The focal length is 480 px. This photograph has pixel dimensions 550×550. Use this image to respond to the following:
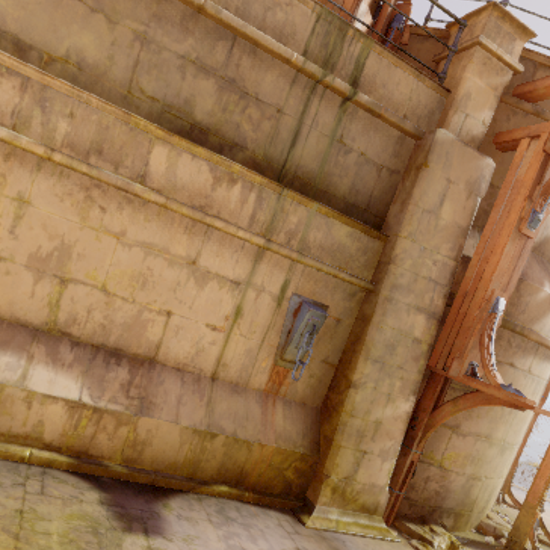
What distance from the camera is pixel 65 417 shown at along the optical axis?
486cm

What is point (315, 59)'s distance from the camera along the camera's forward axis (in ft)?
20.7

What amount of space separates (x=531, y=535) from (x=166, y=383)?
20.5ft

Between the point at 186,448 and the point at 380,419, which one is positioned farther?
the point at 380,419

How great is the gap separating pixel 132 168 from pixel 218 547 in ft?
13.3

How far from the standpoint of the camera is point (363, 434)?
6231 mm

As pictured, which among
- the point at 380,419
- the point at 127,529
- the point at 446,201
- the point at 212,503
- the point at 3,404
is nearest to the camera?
the point at 127,529

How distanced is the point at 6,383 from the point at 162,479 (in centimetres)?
201

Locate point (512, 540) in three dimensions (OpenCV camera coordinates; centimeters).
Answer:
(377, 423, 748)

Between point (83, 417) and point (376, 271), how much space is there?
4137mm

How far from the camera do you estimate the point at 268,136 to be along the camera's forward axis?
20.2 ft

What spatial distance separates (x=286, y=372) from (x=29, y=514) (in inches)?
137

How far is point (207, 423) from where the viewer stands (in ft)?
18.3

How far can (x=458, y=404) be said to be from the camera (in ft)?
21.1

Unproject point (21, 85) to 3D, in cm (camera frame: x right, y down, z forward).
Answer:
(-250, -183, 486)

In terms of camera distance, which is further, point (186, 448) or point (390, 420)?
point (390, 420)

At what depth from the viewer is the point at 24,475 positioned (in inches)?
174

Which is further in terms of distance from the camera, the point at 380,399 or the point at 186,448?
the point at 380,399

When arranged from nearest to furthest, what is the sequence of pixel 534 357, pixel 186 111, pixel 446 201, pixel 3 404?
pixel 3 404
pixel 186 111
pixel 446 201
pixel 534 357

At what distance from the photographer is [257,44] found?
5929 mm

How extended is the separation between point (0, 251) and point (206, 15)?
3.39m

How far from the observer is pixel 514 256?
6659 millimetres

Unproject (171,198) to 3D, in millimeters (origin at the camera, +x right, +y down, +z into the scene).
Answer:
(-1157, -811, 5425)
